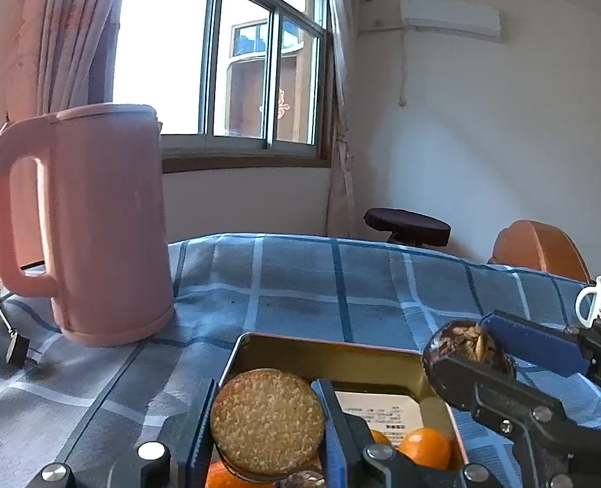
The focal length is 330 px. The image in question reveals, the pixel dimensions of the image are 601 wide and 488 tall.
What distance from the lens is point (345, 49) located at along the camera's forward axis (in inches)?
83.56

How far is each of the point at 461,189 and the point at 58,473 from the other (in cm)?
272.5

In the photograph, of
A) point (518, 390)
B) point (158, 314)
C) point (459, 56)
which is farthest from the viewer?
point (459, 56)

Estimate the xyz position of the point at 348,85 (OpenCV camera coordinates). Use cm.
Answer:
(38.9, -121.5, 229.9)

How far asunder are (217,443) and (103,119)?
265 millimetres

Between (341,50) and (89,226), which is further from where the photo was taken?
(341,50)

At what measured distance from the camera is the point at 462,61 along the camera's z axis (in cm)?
209.8

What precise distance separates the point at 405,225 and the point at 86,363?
2.082 m

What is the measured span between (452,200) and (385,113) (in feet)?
2.830

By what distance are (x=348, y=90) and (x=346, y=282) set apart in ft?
7.447

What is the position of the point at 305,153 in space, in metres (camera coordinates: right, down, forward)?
(0.044, -0.643, 2.279)

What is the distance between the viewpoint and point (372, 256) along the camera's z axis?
45.2cm

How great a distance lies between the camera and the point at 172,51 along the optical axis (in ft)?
3.839

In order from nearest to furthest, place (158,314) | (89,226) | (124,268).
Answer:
(89,226) < (124,268) < (158,314)

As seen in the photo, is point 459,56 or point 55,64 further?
point 459,56

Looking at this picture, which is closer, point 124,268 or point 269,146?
point 124,268

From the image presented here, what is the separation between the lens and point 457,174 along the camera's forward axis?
7.758 ft

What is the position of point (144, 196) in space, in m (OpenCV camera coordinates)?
(-0.144, -0.049, 0.287)

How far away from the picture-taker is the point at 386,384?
244 millimetres

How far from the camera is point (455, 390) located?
0.104 m

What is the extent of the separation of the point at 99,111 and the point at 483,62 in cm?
276.1

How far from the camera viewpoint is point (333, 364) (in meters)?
0.239

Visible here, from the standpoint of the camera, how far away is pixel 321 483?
13.7 cm
